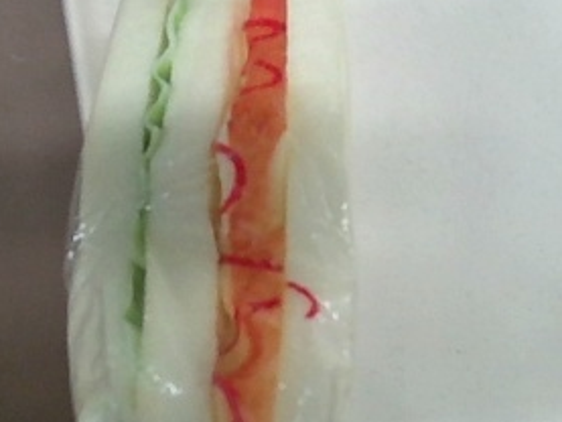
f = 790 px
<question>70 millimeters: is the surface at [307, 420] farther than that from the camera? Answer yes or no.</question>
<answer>Yes.</answer>
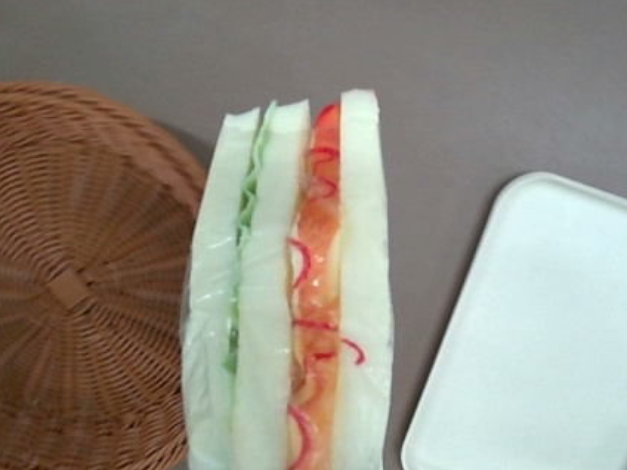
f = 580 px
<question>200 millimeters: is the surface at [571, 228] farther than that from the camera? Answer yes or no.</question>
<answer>Yes.</answer>
